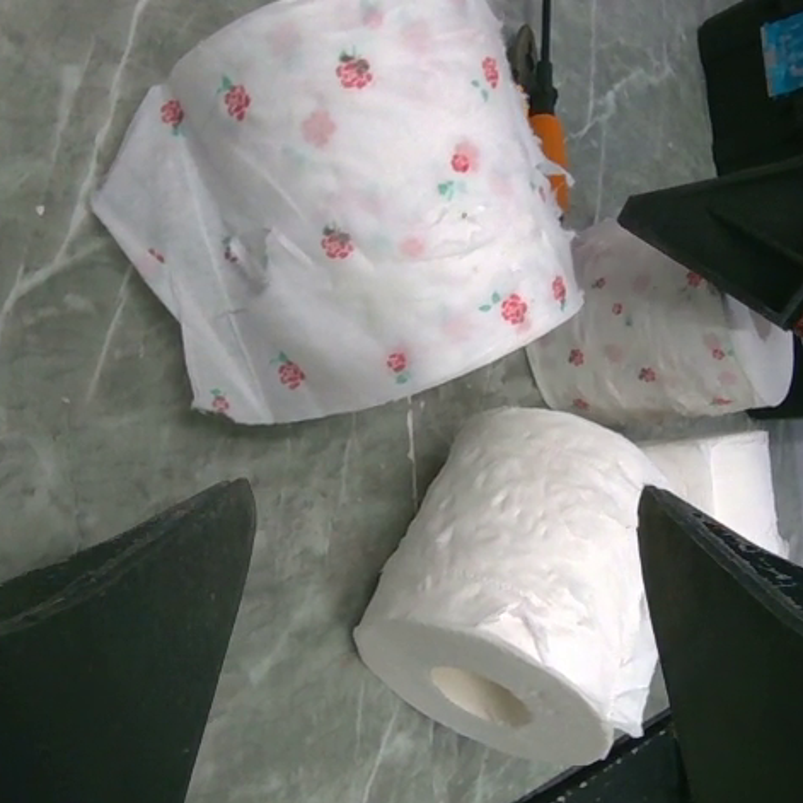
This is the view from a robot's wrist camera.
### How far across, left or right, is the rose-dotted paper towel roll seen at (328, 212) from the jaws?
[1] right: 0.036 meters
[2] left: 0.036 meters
2

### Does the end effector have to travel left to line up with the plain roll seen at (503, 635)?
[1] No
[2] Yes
1

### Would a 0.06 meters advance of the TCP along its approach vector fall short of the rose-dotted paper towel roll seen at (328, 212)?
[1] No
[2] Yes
2

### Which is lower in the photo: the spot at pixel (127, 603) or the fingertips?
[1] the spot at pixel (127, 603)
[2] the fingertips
1

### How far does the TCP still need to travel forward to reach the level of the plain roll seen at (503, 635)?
0.013 meters.

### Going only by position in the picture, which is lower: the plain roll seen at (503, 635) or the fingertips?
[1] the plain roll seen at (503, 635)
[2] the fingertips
1

